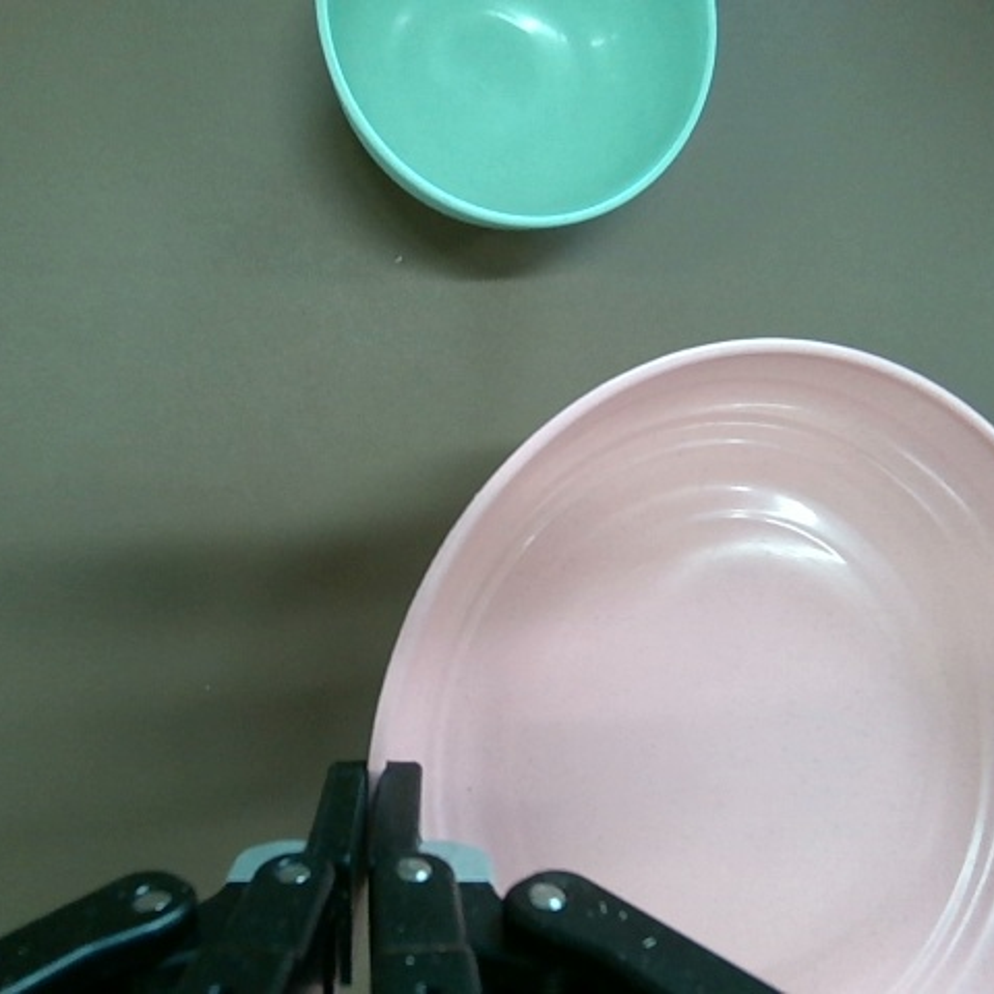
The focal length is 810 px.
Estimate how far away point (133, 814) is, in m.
0.31
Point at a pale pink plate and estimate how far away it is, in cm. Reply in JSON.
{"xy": [736, 663], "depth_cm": 19.6}
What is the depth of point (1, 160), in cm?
28.3
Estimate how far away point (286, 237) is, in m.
0.30
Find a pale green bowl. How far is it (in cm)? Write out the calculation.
Position in the image: (514, 112)
Endpoints: (346, 113), (698, 113)
Size in pixels = 698 − 346 = 352 px
Physical size ≈ 12.1 cm
Depth = focal length × physical size ÷ size in pixels = 810 × 12.1 ÷ 352 = 27.8 cm
